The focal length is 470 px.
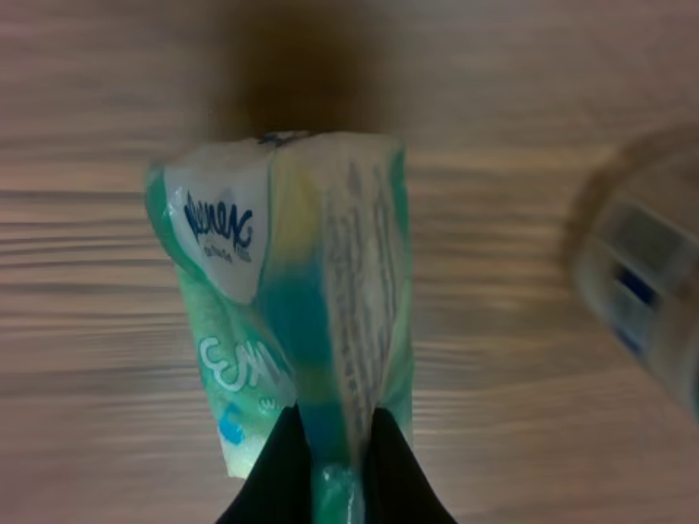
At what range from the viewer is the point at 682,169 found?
0.437ft

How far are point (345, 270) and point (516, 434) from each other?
0.487 feet

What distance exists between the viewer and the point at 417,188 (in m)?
0.140

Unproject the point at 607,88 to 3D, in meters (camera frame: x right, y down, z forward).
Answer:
(0.073, -0.049, 0.131)

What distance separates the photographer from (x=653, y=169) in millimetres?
139

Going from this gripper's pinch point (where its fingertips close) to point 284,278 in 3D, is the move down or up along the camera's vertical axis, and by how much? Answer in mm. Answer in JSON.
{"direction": "up", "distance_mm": 32}

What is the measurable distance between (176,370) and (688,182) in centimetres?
16.8

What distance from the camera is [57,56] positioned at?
117 mm

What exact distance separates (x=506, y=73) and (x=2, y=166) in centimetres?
14.0

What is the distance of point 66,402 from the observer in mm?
168

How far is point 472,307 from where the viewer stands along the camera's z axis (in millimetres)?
162

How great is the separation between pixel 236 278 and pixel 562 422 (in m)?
0.164

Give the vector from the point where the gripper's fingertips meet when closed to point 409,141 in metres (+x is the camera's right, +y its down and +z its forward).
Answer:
(0.017, -0.069, 0.039)

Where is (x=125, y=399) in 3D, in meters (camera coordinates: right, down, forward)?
(-0.080, 0.049, 0.169)

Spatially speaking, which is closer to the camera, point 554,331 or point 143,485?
point 554,331

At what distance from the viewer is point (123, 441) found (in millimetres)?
178

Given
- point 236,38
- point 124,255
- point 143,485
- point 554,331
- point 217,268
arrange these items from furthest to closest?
point 143,485 > point 554,331 > point 124,255 > point 236,38 > point 217,268

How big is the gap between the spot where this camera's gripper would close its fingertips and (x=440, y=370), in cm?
8.6

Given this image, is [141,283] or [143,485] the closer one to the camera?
[141,283]

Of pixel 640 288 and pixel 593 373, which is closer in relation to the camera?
pixel 640 288

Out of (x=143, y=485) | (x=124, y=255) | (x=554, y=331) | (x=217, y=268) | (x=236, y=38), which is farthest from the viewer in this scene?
(x=143, y=485)

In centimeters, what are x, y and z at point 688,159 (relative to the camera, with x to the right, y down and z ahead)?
(9.9, -3.0, 13.6)

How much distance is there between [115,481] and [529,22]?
0.706ft

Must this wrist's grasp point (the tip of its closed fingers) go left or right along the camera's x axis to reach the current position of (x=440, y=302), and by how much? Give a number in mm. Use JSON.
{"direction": "right", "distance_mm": 30}

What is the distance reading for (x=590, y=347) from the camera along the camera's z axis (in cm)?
17.4

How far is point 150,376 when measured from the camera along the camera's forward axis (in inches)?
6.50
